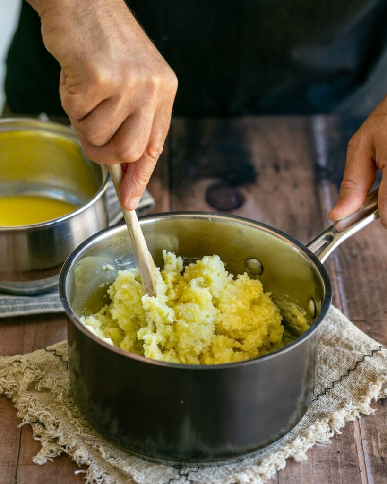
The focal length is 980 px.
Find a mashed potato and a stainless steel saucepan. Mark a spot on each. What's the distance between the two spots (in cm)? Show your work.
Mashed potato: pixel (189, 315), depth: about 72.5 cm
Stainless steel saucepan: pixel (200, 390), depth: about 64.1 cm
Difference in the image plane: about 4.4 cm
Depth difference = 72.5 - 64.1 = 8.4 cm
Total distance = sqrt(difference in the image plane^2 + depth difference^2) = sqrt(4.4^2 + 8.4^2) = 9.5 cm
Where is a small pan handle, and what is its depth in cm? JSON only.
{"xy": [345, 228], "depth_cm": 75.9}
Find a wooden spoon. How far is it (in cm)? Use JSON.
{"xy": [136, 237], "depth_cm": 72.8}
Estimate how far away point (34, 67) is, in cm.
102.5
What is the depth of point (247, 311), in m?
0.75
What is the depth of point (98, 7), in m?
0.67
